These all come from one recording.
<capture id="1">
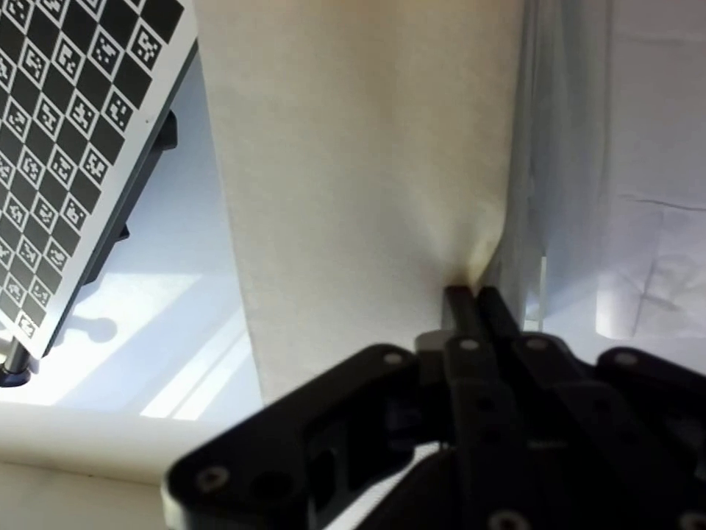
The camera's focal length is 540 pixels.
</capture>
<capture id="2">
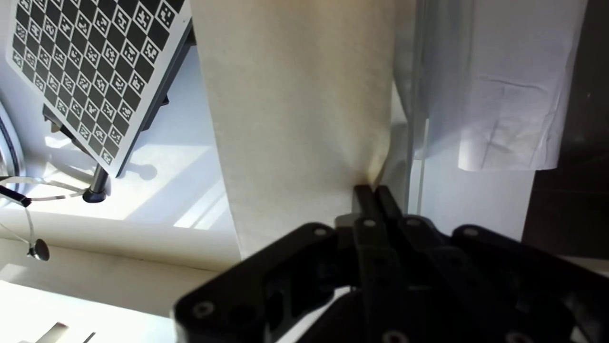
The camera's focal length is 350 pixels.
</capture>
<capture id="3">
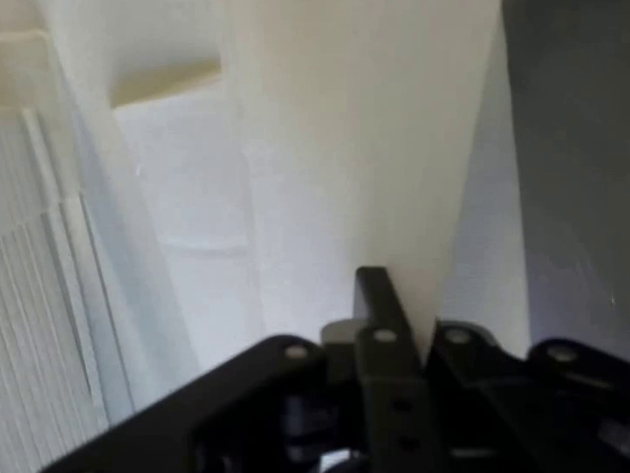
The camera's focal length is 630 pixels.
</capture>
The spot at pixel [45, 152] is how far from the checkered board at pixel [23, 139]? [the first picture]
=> 2 cm.
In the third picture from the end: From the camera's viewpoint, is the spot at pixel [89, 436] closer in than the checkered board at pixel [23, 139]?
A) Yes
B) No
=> B
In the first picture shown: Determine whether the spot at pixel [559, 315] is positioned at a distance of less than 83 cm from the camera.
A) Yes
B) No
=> A
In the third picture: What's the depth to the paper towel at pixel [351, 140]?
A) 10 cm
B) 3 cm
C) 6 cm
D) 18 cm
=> D
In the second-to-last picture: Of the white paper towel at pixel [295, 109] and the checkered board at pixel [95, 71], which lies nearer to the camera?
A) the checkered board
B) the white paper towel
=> B
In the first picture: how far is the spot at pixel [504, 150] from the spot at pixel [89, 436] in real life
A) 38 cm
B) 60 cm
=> B
